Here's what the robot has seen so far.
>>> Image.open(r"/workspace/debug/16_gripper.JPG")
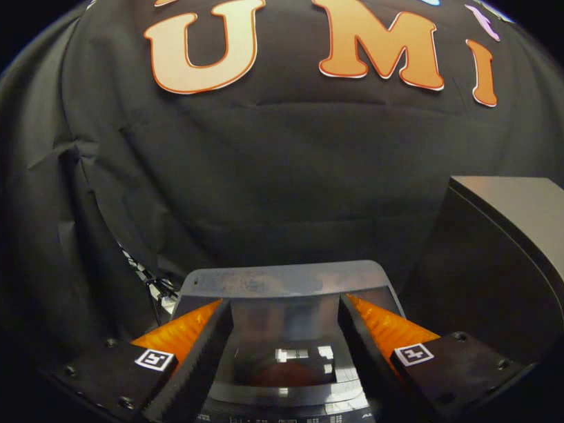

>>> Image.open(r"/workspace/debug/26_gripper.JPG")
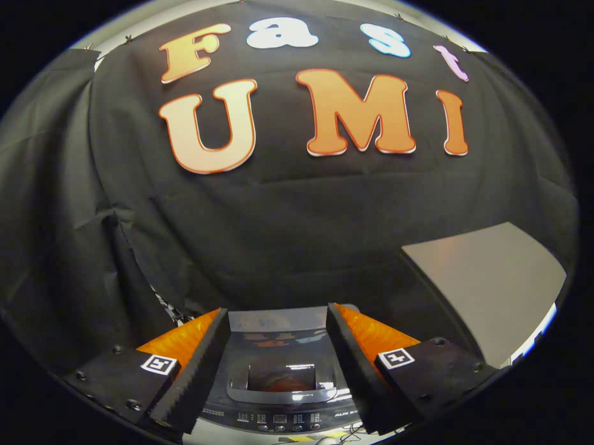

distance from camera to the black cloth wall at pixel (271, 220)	670 millimetres.
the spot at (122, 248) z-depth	554 millimetres.
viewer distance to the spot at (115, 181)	512 millimetres.
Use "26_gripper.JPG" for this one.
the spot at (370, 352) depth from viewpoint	80 millimetres.
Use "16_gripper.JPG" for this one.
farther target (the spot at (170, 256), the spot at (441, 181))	The spot at (170, 256).
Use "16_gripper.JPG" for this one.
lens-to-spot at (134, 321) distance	654 millimetres.
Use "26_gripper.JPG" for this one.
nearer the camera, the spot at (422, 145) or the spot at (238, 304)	The spot at (422, 145).
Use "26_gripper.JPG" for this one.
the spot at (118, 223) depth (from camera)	538 millimetres.
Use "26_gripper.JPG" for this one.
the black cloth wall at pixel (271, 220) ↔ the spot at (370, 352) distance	607 millimetres.
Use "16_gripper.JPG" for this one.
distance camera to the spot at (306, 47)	390 millimetres.
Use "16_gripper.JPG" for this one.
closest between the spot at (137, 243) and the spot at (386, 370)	The spot at (386, 370).
